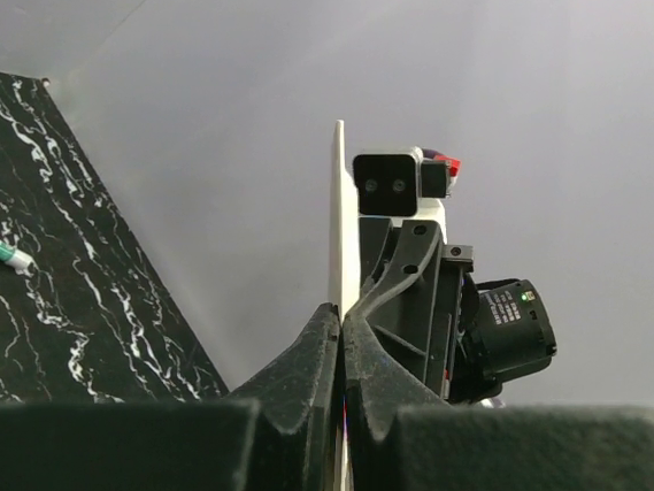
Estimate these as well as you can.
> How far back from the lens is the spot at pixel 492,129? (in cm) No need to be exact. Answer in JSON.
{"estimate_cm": 69}
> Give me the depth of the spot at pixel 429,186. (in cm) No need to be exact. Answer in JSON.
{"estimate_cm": 31}
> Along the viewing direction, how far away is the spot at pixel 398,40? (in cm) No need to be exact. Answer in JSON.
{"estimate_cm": 72}
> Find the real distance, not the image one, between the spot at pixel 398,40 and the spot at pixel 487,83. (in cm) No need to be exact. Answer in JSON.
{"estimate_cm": 14}
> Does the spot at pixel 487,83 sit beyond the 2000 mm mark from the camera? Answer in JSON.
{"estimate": false}
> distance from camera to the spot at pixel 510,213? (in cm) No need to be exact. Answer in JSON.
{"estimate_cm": 71}
